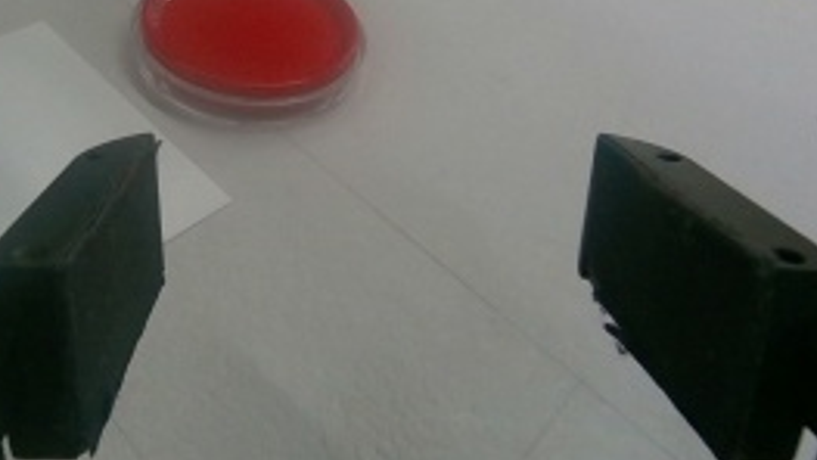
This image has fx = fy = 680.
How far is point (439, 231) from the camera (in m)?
0.20
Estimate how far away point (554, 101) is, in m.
0.25
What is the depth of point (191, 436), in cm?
14.6
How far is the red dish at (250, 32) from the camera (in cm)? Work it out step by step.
Real span ≈ 7.4 cm
Edges: (141, 35), (361, 35)
Span in the image = 361 - 141 = 220 px
Depth = focal length · real span / span in the image = 680 · 7.4 / 220 = 22.9 cm
